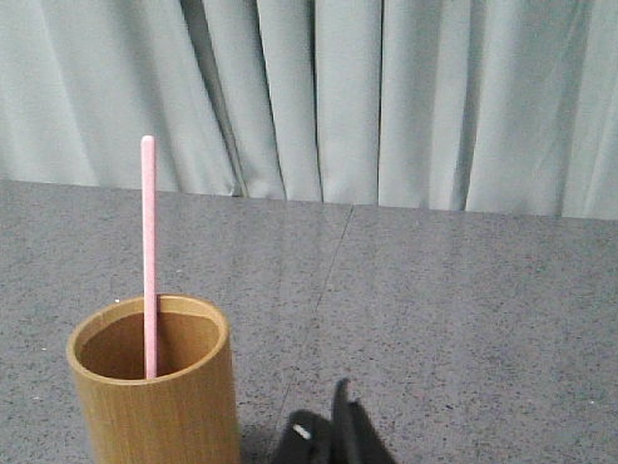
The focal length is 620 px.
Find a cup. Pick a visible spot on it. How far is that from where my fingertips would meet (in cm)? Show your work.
Where the fingertips would meet: pixel (332, 456), depth: about 11.7 cm
Cup: pixel (163, 432), depth: about 30.7 cm
Forward = object depth - fingertip depth = 30.7 - 11.7 = 19.0 cm
Right of the fingertips: about -7.9 cm
Down from the fingertips: about 4.0 cm
Straight-line distance = sqrt(forward^2 + right^2 + down^2) = sqrt(19.0^2 + (-7.9)^2 + 4.0^2) = 21.0 cm
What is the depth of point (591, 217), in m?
0.741
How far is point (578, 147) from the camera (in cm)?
71.2
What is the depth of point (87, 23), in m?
0.729
